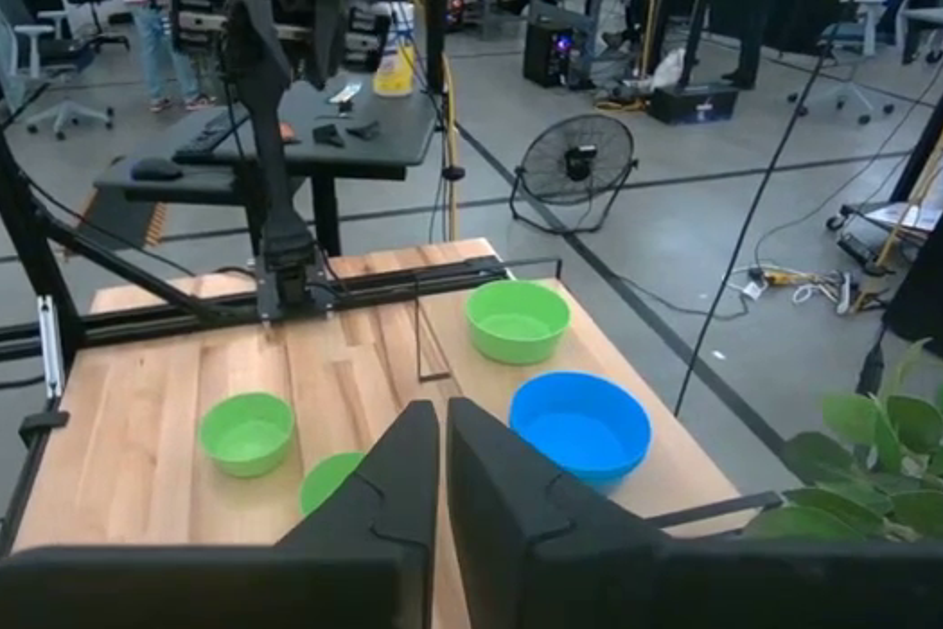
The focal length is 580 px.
Q: In the image from the wrist camera, what shift lines the gripper up on the plant seen at (884, 493)? Report lengths in centimeters.
A: 21.2 centimetres right and 10.6 centimetres down
Q: How far must the end effector move forward until its tips are level with the plant seen at (884, 493)? Report lengths in centimeters.
A: About 11.9 centimetres
